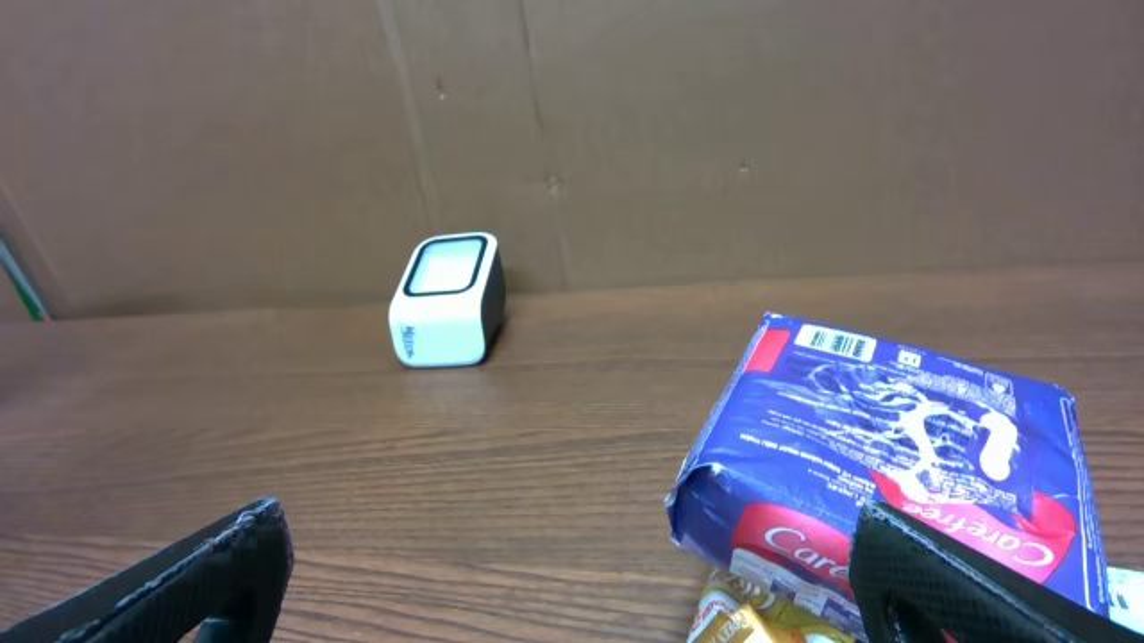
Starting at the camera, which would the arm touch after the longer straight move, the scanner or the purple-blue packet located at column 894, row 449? the scanner
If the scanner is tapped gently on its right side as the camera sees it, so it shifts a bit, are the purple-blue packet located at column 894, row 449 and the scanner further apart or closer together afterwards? further apart
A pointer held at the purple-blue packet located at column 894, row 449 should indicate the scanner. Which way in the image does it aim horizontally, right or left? left
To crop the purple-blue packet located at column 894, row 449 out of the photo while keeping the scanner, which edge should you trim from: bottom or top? bottom
